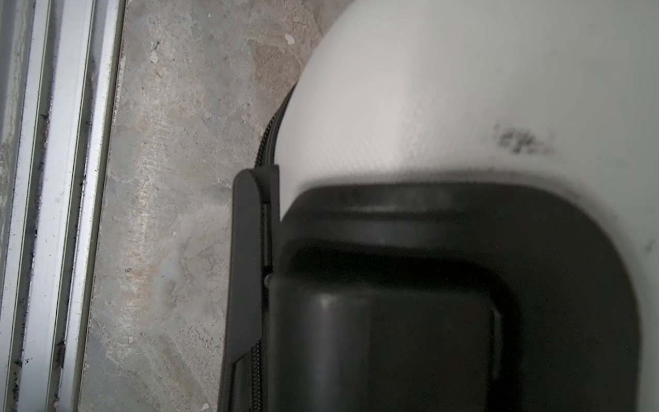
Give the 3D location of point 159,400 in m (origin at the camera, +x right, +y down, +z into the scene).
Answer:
(-0.148, 0.158, 0.294)

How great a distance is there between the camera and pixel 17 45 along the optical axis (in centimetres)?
28.7

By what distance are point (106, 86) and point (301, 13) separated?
17.5cm

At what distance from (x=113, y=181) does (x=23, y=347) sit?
149 millimetres

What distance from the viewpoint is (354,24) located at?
0.070 m

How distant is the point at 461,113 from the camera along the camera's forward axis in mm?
58

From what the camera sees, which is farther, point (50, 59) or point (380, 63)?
point (50, 59)

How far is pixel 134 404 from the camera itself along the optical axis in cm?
29.1

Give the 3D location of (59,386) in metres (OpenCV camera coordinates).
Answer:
(-0.229, 0.144, 0.289)

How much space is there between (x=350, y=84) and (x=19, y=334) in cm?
35.9

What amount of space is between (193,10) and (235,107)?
3.28 inches

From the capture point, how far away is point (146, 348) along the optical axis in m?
0.295

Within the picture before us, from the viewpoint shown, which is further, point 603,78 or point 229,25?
point 229,25

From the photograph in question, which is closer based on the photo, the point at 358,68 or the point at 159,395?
the point at 358,68

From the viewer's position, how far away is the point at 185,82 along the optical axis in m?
0.309

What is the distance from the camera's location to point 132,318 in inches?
11.60

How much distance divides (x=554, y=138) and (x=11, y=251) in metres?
0.372

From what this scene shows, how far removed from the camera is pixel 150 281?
0.298 metres

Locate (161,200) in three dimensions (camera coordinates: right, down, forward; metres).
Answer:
(-0.145, -0.003, 0.302)

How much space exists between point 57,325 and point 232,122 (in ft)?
0.703

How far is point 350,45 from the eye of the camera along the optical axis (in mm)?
69
